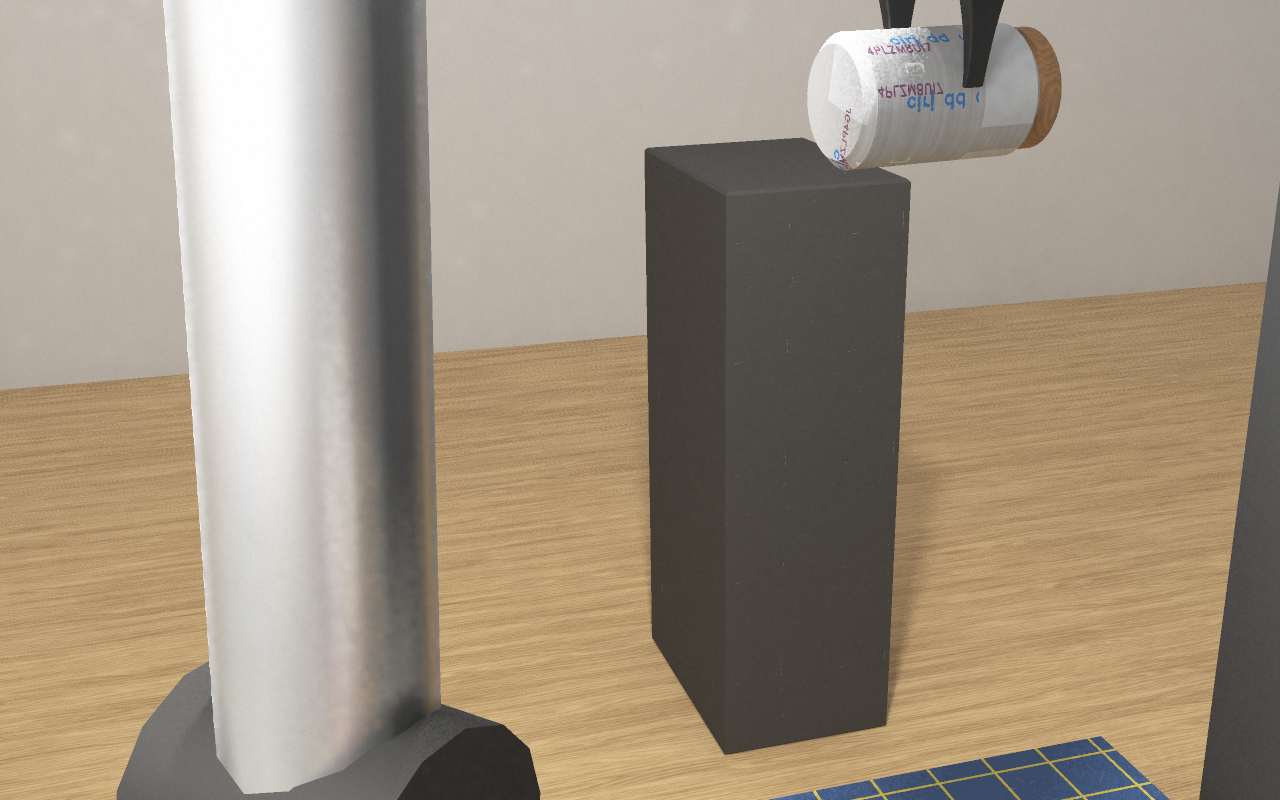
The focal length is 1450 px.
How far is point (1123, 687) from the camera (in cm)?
211.1
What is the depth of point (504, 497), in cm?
281.3
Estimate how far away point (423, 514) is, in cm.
43.5
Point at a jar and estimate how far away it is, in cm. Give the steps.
Pixel: (926, 98)
Edge pixels: (807, 103), (1061, 88)
Apparent span = √((1061 - 807)² + (103 - 88)²) = 254 px
Physical span ≈ 14.5 cm
Depth = focal length · physical span / apparent span = 1450 · 14.5 / 254 = 82.8 cm
